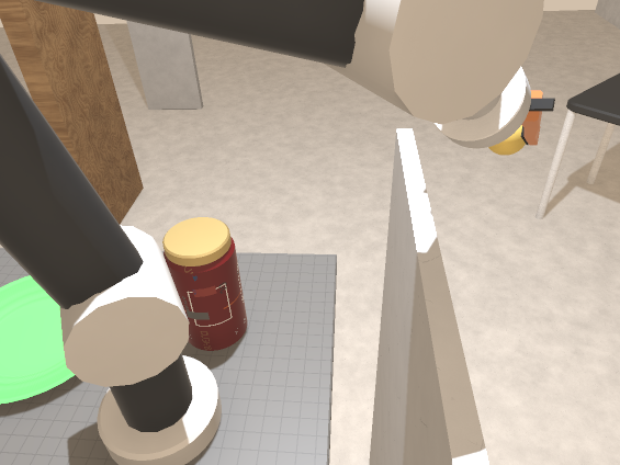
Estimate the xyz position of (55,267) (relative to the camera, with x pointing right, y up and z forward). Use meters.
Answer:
(-0.175, -0.024, 0.325)

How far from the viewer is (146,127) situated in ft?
8.631

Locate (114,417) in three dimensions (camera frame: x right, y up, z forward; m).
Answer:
(-0.198, -0.187, 0.480)

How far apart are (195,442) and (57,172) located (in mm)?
298

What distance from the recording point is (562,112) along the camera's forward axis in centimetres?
258.6

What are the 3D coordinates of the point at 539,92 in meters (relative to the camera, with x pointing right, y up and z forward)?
(0.191, 0.116, 0.404)

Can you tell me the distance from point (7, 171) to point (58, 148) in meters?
0.038

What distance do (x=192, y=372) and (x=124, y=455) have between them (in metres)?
0.103

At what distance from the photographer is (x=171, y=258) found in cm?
50.5

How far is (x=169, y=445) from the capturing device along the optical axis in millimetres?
454

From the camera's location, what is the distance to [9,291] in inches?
26.08

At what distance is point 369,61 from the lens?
24.4cm

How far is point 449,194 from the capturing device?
1.992 meters

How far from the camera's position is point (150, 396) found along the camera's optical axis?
0.435 meters

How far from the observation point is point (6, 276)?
27.95 inches
